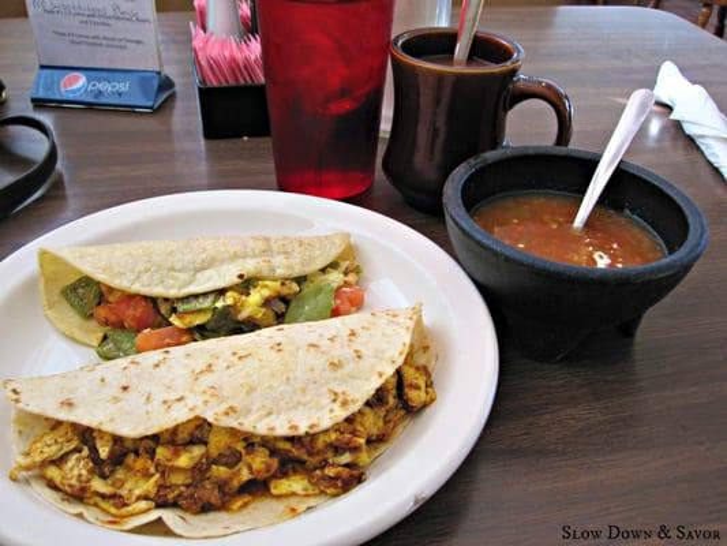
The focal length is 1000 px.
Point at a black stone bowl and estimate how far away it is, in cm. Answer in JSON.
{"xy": [555, 285], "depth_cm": 39.6}
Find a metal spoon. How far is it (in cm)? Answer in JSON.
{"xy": [615, 150], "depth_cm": 44.6}
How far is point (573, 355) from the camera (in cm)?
44.8
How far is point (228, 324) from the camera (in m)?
0.46
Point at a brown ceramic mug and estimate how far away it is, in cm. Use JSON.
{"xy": [454, 108], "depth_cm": 48.8}
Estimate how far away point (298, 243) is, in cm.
48.3
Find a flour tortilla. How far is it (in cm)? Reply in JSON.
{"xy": [224, 397], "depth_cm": 39.9}
